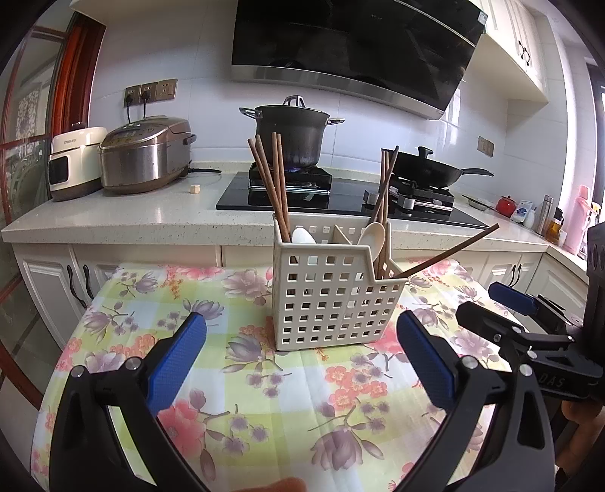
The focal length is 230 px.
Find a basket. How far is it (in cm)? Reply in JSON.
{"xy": [331, 299], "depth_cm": 23.6}
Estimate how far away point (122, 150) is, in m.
0.419
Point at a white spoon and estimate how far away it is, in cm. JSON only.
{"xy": [373, 236], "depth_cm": 27.3}
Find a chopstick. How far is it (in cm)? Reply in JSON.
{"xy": [482, 234], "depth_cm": 17.6}
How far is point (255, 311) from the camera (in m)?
0.327
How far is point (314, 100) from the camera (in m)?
0.806
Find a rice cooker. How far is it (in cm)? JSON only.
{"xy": [143, 154], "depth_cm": 45.4}
